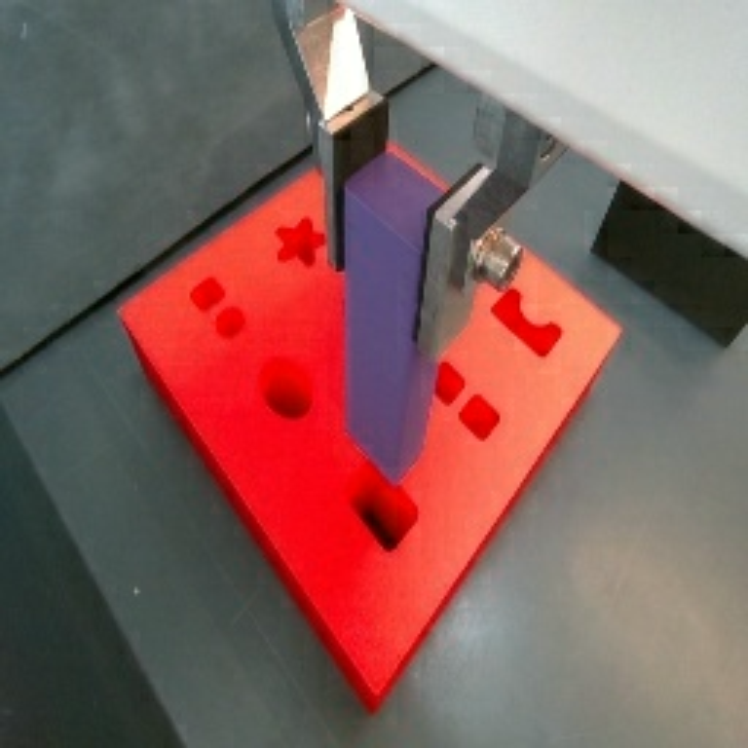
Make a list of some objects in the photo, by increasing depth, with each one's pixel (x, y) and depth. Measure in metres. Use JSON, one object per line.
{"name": "red board with holes", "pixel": [243, 337], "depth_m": 0.277}
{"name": "black block", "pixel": [688, 270], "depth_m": 0.350}

